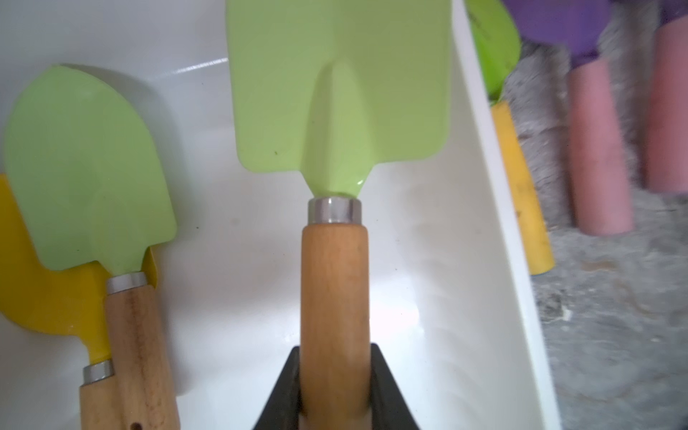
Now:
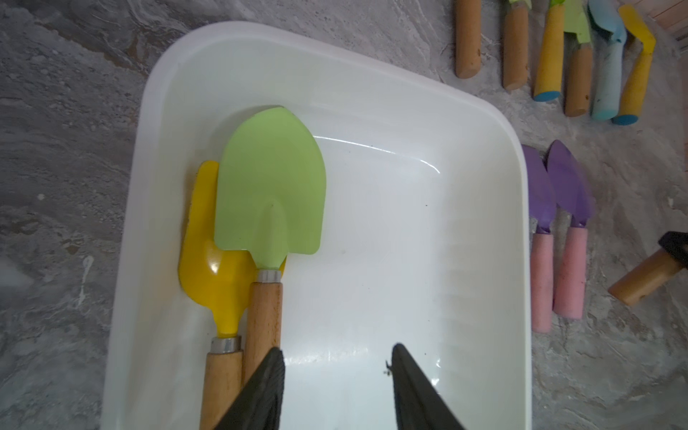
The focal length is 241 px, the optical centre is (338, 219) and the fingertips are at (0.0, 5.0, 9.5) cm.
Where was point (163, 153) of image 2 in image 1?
out of view
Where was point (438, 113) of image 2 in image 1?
out of view
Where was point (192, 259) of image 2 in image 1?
[21, 291]
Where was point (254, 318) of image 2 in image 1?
[112, 337]
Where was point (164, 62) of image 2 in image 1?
out of view
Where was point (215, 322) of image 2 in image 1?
[86, 349]
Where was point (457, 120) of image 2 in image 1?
out of view
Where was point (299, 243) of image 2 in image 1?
[154, 232]
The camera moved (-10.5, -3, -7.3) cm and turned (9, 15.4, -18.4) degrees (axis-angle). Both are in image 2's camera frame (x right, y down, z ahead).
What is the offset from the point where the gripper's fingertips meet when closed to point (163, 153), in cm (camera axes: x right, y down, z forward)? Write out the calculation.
Match in image 1: out of view, so can't triangulate
Depth: about 10.8 cm
Right of the camera: about -7.8 cm
Down from the camera: about -2.8 cm
From the fingertips = (right, down, depth) - fingertips = (-7.8, -2.8, 10.8) - (0.0, 5.0, 9.5) = (-7.8, -7.8, 1.3) cm
Between the fingers? no
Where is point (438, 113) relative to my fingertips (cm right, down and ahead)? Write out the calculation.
Match in image 1: out of view, so can't triangulate
Depth: about 17.6 cm
Right of the camera: about 7.3 cm
Down from the camera: about -7.3 cm
From the fingertips = (right, down, depth) - fingertips = (7.3, -7.3, 17.6) - (0.0, 5.0, 9.5) = (7.3, -12.3, 8.1) cm
Between the fingers? no
